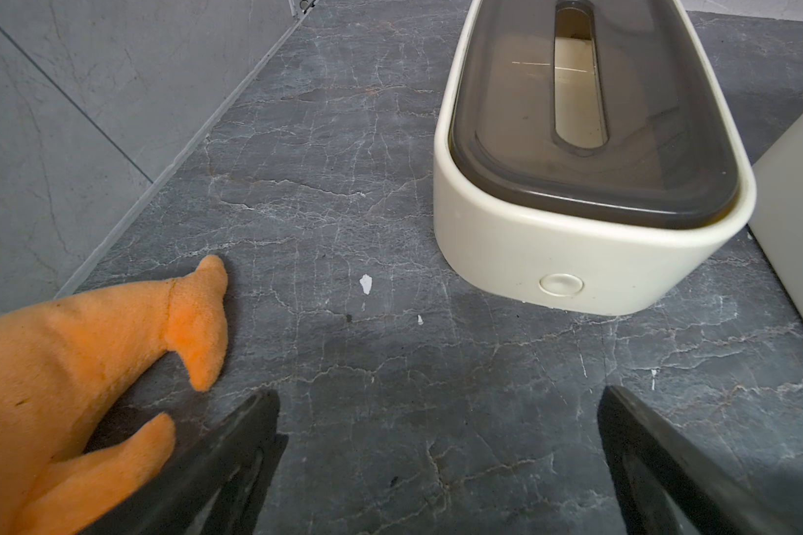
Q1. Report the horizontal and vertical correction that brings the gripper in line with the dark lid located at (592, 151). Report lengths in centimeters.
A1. 5.9 cm right, 5.5 cm up

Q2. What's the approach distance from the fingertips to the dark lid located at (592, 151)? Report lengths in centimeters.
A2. about 6.4 cm

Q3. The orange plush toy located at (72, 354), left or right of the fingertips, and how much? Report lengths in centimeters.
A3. 13.4 cm left

